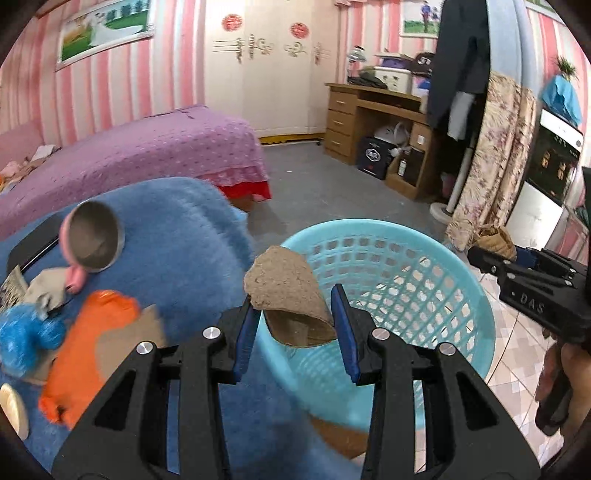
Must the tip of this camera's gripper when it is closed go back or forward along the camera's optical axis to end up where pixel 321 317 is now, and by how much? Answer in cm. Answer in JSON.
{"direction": "back", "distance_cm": 2.2}

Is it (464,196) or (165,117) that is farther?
(165,117)

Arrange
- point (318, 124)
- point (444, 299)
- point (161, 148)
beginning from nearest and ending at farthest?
point (444, 299), point (161, 148), point (318, 124)

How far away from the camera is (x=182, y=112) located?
61.70 inches

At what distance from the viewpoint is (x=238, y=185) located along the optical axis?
99.3 cm

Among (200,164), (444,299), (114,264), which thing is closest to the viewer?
(114,264)

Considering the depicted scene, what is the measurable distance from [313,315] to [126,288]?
178 mm

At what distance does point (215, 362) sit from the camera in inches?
2.52

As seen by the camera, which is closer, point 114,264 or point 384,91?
point 114,264

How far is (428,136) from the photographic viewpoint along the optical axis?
1185 millimetres

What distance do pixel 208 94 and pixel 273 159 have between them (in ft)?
3.044

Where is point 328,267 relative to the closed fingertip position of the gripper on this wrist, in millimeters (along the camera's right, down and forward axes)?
(45, 10, 175)

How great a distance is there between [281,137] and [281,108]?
34.7 centimetres

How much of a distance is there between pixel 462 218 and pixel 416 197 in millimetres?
585

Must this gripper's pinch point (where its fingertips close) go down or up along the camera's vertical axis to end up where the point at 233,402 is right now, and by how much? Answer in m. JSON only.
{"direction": "down", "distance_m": 0.071}

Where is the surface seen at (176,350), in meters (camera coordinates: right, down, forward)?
(-0.045, 0.044, 0.070)

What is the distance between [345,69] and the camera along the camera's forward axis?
7.123 ft

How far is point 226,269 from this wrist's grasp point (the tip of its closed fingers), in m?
0.124

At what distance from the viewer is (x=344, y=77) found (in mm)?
2262

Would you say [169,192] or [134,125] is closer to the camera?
[169,192]

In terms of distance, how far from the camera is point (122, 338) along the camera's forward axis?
0.106m

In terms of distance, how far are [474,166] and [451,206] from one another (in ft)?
1.851

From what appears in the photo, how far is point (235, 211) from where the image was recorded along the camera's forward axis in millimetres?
507

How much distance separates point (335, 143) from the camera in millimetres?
2016

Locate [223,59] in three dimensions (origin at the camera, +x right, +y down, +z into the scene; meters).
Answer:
(-0.681, -1.664, 1.613)

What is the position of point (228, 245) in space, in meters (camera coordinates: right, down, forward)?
(-0.092, 0.015, 0.303)

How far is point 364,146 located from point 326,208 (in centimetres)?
85.9
